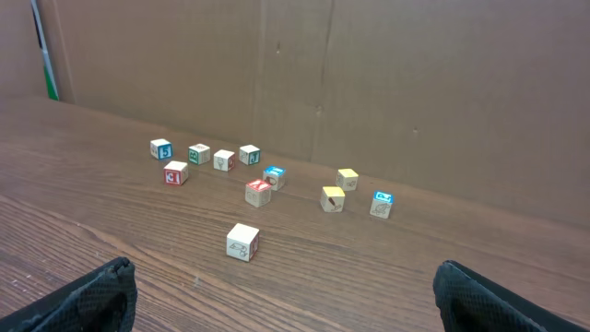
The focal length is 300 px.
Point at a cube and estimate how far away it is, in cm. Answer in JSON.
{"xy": [241, 244], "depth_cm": 35.4}
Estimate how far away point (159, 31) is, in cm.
71.0
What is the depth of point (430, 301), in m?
0.338
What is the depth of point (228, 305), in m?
0.304
